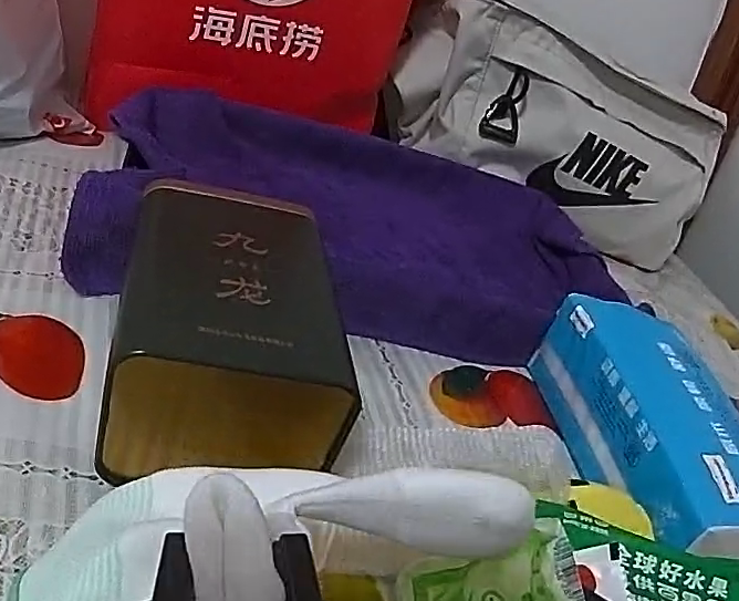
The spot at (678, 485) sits 25.9 centimeters from the camera.
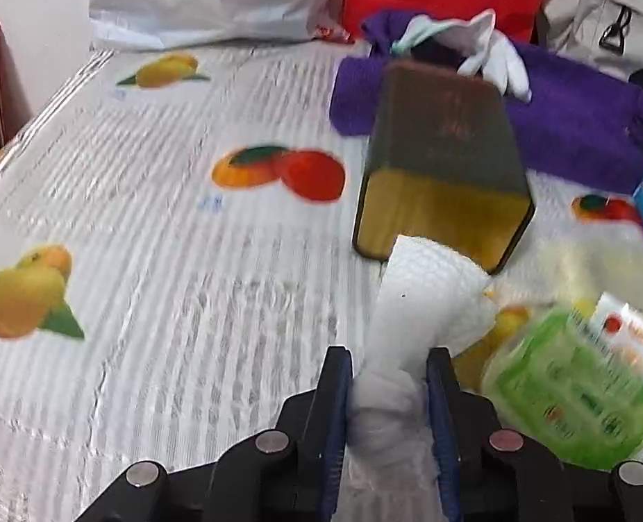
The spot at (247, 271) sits 21.3 centimeters from the camera.
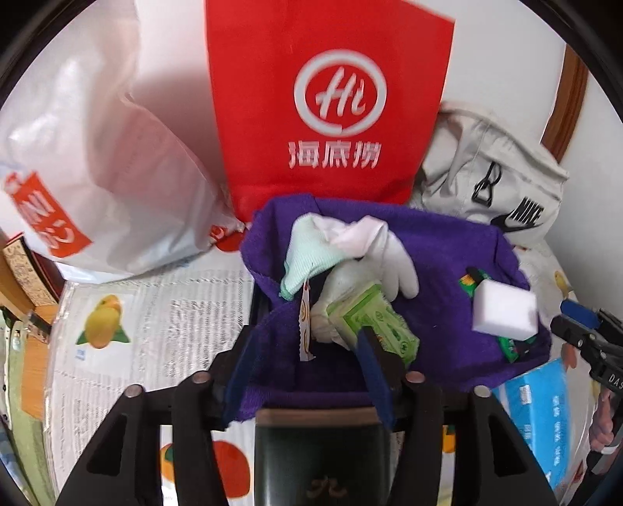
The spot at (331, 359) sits 18.9 centimeters from the camera.
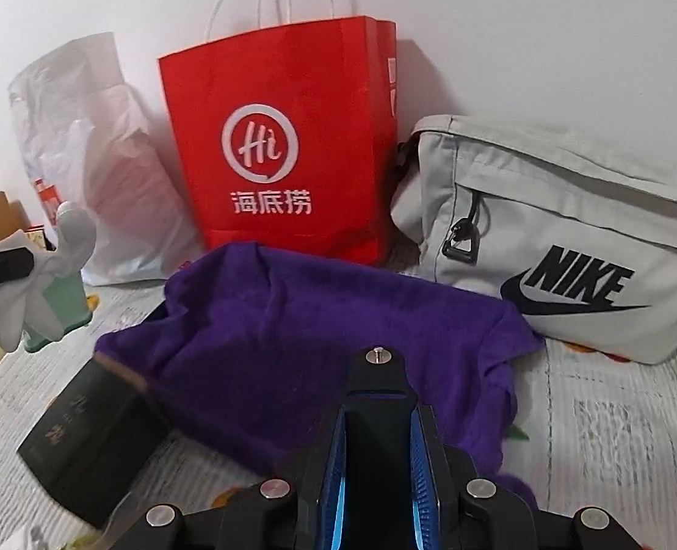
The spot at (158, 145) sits 52.0 centimeters from the camera.
